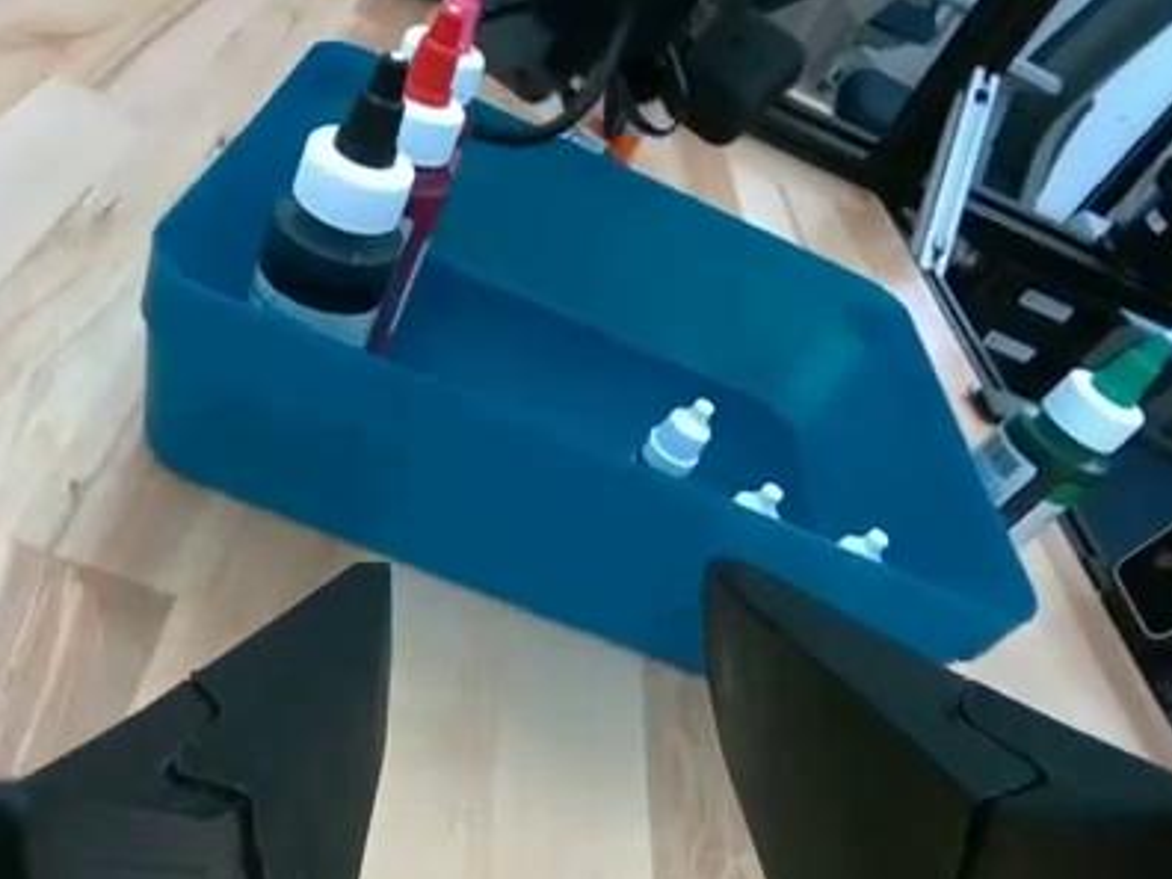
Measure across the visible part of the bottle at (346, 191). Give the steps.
True size ≈ 2.7 cm
Edges: (297, 174), (402, 212)
Size in pixels = √((402 - 297)² + (212 - 174)²) = 112 px
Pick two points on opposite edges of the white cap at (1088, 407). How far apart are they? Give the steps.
True size ≈ 2.7 cm
Edges: (1061, 385), (1127, 440)
Size in pixels = √((1127 - 1061)² + (440 - 385)²) = 86 px
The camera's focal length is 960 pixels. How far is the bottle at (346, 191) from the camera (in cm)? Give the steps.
Depth = focal length · true size / size in pixels = 960 · 2.7 / 112 = 23.1 cm
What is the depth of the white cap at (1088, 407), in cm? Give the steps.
Depth = focal length · true size / size in pixels = 960 · 2.7 / 86 = 30.1 cm
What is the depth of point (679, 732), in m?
0.273
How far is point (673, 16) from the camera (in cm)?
34.0
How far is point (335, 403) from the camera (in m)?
0.240
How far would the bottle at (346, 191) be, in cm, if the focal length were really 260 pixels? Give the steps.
Depth = focal length · true size / size in pixels = 260 · 2.7 / 112 = 6.3 cm
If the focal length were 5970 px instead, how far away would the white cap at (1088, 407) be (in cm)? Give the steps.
Depth = focal length · true size / size in pixels = 5970 · 2.7 / 86 = 187.4 cm
